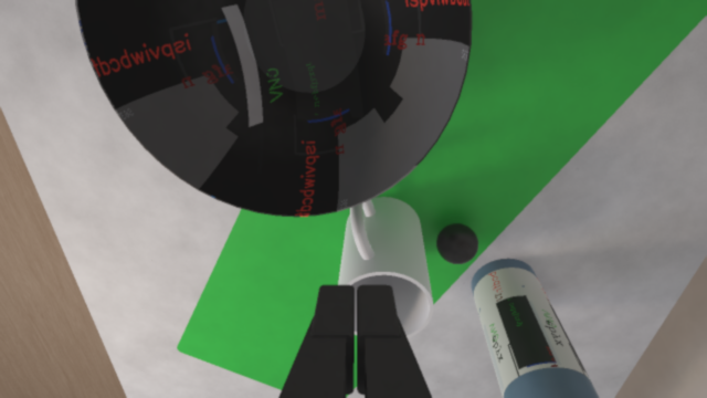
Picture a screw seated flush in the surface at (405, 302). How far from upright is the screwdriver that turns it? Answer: 90 deg.
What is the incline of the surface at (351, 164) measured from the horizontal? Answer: 63 deg.
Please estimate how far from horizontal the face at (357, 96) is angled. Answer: 45 deg.
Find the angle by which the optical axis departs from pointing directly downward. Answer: 31 deg.
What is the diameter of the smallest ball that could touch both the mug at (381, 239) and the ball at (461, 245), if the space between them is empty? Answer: 0.5 inches.
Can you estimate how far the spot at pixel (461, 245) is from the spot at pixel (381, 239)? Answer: 3.4 inches.
